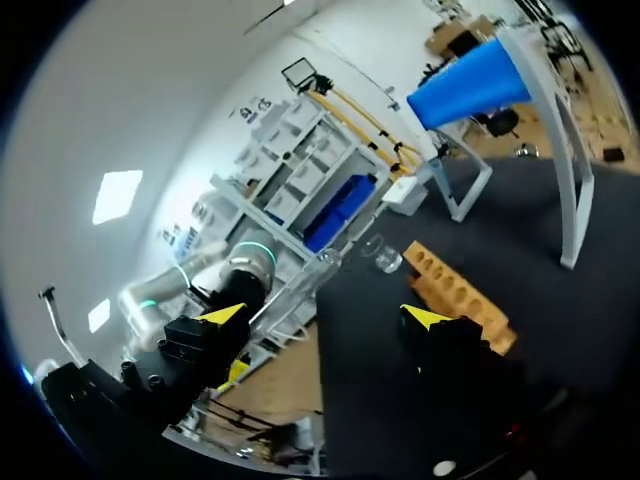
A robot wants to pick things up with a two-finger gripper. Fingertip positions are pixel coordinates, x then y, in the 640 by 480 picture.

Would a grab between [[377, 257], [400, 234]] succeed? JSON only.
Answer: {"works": false, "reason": "finger_hits_object"}

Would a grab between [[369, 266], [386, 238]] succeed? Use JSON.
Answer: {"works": true}

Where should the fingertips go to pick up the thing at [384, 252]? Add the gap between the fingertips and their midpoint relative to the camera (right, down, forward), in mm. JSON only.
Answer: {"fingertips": [[369, 265], [391, 239]], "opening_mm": 85, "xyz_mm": [140, 48, 511]}

